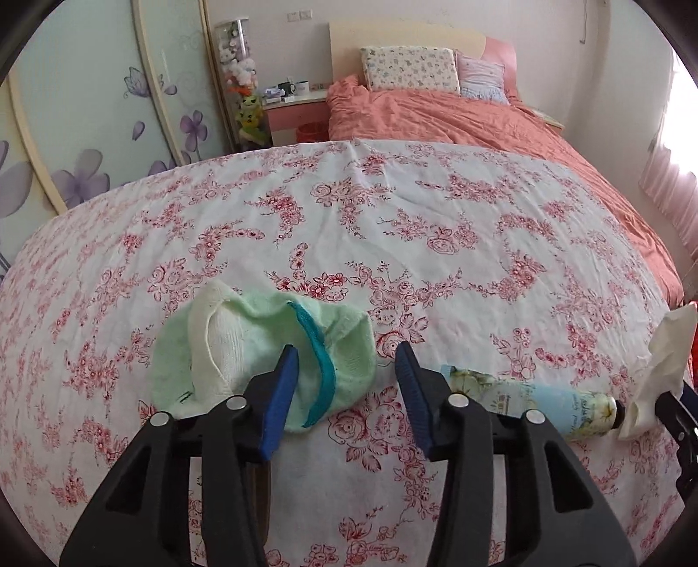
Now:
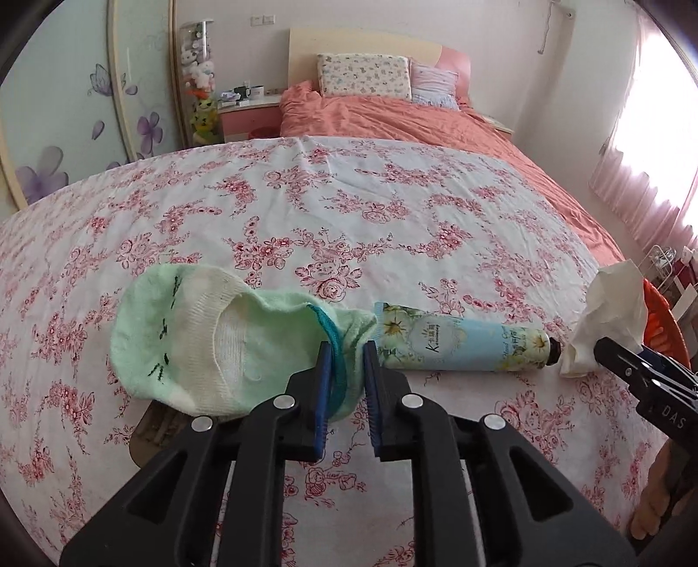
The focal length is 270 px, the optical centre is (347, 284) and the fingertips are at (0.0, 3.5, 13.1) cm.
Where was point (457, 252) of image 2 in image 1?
[531, 292]
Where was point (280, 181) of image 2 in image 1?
[331, 197]
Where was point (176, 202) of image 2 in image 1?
[213, 220]
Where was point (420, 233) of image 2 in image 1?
[492, 267]
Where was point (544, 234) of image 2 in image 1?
[614, 261]
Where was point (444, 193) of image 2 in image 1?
[514, 213]
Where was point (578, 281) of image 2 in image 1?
[644, 317]
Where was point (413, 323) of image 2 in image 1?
[483, 393]
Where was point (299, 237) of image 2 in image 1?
[354, 273]
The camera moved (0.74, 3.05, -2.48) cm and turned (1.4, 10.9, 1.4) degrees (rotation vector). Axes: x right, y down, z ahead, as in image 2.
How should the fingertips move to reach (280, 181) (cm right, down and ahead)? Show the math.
Same point in image 1: (331, 197)
Lens distortion: too large to triangulate
Depth by eye ≈ 23.1 cm
Right of the camera ≈ -6.2 cm
Down from the camera ≈ -9.5 cm
From the fingertips = (right, down, depth) − fingertips = (-6.2, -9.5, 23.1) − (0.0, 3.5, 13.1) = (-6.2, -13.0, 10.0) cm
Would the fingertips close on that exact spot? no
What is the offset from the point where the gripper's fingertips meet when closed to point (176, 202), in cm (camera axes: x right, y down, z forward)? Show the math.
Same point in image 1: (213, 220)
Lens distortion: too large to triangulate
Depth by eye ≈ 20.4 cm
Right of the camera ≈ -15.8 cm
Down from the camera ≈ -7.6 cm
From the fingertips = (right, down, depth) − fingertips = (-15.8, -7.6, 20.4) − (0.0, 3.5, 13.1) = (-15.8, -11.1, 7.3) cm
Would the fingertips close on that exact spot? no
